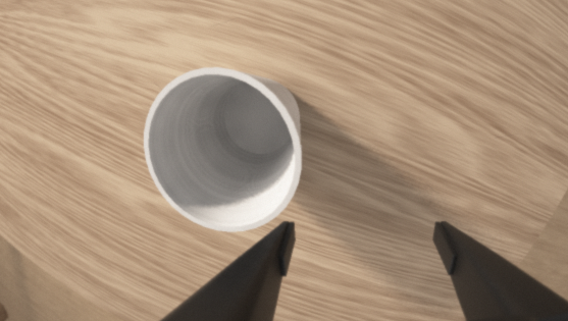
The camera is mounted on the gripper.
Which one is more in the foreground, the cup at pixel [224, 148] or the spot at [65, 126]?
the cup at pixel [224, 148]
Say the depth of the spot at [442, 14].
17 centimetres
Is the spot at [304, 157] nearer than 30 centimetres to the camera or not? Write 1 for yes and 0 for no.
1
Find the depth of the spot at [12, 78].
26 centimetres
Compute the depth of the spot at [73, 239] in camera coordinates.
31 centimetres
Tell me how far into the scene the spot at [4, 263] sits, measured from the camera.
161 centimetres
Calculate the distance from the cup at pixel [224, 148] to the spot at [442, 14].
17 centimetres
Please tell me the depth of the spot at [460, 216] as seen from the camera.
22 centimetres
